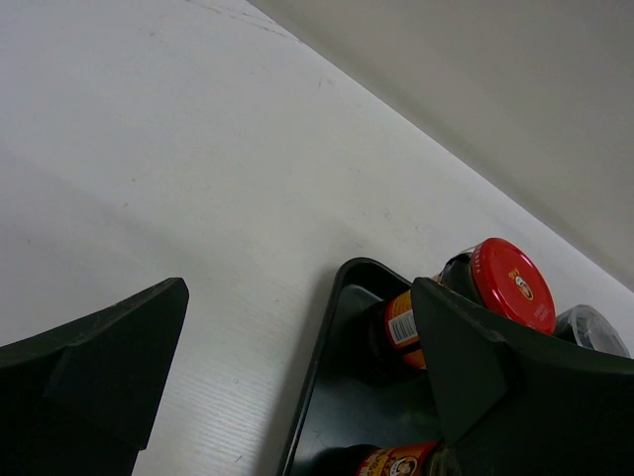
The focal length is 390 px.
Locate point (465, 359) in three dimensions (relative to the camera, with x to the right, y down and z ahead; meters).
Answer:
(0.040, 0.030, 0.099)

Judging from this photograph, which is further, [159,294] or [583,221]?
[583,221]

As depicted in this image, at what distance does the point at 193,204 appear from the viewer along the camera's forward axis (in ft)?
0.990

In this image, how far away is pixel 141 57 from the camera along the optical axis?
0.349 meters

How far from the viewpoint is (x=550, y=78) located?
497 mm

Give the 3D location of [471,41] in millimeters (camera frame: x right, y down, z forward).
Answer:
(207, -259, 490)

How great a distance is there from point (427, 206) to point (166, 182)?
30.9cm

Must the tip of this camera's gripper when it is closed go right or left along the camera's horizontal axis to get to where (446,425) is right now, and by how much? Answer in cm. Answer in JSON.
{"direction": "right", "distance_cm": 4.5}

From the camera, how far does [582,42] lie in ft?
1.507

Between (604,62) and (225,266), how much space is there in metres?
0.520

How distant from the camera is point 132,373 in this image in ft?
0.350

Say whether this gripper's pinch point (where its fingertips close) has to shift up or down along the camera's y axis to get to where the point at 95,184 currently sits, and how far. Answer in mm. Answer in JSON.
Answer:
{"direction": "up", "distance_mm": 57}

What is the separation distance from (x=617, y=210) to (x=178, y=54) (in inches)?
26.76

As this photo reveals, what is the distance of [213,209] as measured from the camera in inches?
12.15

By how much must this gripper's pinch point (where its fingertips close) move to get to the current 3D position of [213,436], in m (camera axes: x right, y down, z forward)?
(-0.053, 0.099, 0.080)

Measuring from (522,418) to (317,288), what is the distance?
25.5 centimetres

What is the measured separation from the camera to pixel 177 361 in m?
0.240

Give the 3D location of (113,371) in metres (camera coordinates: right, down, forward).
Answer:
(-0.049, 0.032, 0.097)

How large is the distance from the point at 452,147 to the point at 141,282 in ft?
1.654

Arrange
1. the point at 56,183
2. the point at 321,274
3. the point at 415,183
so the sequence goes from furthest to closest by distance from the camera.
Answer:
the point at 415,183 > the point at 321,274 > the point at 56,183

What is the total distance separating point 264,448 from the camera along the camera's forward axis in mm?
241

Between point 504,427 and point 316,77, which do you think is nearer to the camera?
point 504,427

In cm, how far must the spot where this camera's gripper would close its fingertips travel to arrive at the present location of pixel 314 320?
16.5

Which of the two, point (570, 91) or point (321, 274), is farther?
point (570, 91)

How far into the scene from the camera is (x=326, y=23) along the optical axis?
0.522m

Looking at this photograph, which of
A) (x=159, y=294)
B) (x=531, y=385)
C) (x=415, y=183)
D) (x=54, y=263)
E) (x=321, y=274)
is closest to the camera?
(x=531, y=385)
